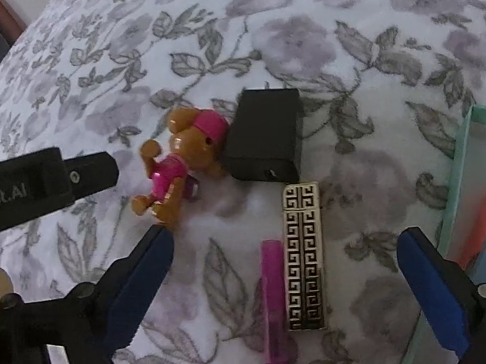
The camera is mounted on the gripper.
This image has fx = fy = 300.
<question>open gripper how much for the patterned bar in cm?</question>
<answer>1.9</answer>
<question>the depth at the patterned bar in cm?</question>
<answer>14.3</answer>
